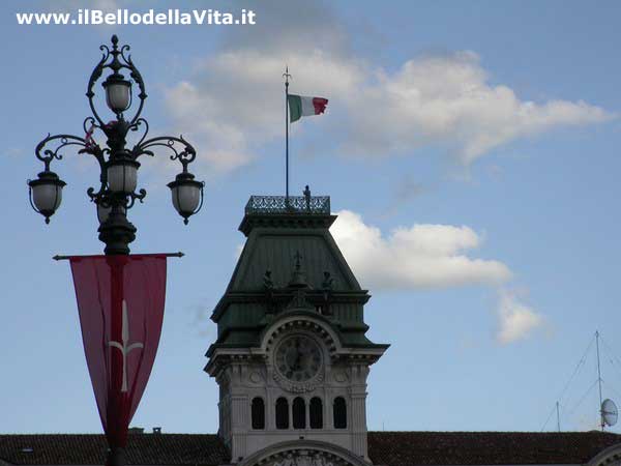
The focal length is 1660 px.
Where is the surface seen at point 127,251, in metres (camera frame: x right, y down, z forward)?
(-3.37, 0.33, 30.62)

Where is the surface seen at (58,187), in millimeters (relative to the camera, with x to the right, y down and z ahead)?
(-4588, -820, 30266)

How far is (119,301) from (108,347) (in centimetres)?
89

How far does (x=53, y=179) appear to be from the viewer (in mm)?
30297

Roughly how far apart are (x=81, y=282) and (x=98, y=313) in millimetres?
676

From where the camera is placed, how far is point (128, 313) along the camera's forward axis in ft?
99.1

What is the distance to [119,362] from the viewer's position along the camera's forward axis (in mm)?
29891

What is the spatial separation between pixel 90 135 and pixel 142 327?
165 inches

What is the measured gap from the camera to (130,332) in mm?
30109

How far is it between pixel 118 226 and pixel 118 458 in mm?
4240

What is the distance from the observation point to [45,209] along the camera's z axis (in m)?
30.1

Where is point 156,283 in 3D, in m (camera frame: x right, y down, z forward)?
(-2.82, 0.92, 30.48)

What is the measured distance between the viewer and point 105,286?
3025 centimetres

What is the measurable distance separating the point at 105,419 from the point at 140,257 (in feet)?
9.97

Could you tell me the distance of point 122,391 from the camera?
29828 mm

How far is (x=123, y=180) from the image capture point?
30.2 m

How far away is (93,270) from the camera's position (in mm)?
30297

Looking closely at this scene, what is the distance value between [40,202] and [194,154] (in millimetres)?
3712
